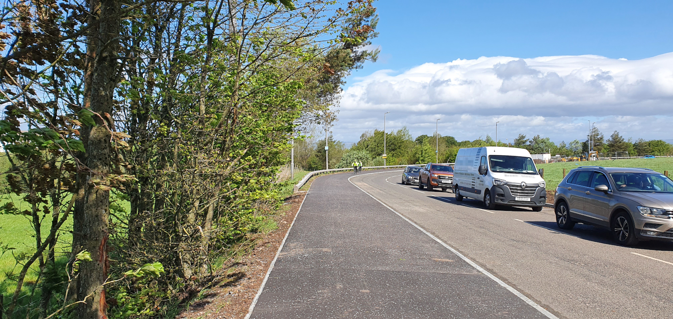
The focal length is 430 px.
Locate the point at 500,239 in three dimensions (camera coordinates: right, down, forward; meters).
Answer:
(3.85, 1.88, 9.97)

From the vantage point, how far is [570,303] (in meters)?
5.51

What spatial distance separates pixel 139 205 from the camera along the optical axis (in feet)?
23.0

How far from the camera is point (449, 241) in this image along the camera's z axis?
9781mm

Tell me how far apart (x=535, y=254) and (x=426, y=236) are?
2.59 meters

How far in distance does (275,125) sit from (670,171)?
4487 cm

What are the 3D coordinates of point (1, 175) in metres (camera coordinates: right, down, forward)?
(-3.21, 0.15, 4.07)

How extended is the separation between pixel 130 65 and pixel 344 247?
5.55 m

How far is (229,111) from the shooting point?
23.6 ft

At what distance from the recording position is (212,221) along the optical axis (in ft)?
25.9

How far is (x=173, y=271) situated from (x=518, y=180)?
524 inches

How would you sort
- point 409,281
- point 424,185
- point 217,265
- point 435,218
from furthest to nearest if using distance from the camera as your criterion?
1. point 424,185
2. point 435,218
3. point 217,265
4. point 409,281

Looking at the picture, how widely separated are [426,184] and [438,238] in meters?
19.8

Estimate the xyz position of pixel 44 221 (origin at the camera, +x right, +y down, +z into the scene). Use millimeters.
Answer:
(-9561, 2037, 13945)

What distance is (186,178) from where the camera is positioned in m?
6.58

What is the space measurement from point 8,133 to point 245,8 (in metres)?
5.17

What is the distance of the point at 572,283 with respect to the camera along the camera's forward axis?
21.0 ft

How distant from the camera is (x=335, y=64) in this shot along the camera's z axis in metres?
19.0

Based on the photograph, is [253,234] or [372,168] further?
[372,168]

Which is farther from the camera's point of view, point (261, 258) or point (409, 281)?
point (261, 258)

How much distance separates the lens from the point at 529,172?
16953 mm

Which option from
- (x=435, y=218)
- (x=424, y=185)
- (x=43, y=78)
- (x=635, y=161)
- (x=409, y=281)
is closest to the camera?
(x=43, y=78)

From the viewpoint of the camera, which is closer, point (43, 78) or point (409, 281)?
point (43, 78)
